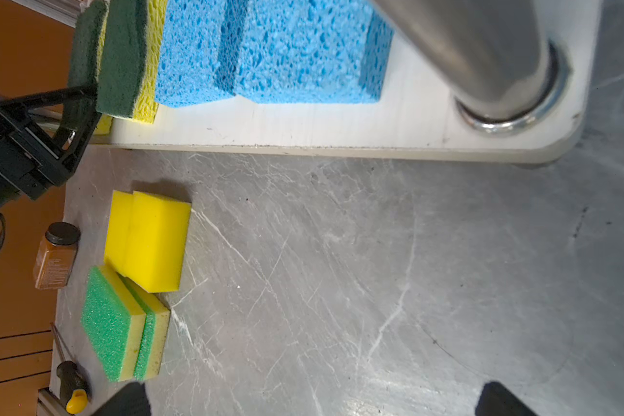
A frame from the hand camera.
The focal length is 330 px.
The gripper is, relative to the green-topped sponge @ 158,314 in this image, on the right.
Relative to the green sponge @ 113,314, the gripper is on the right.
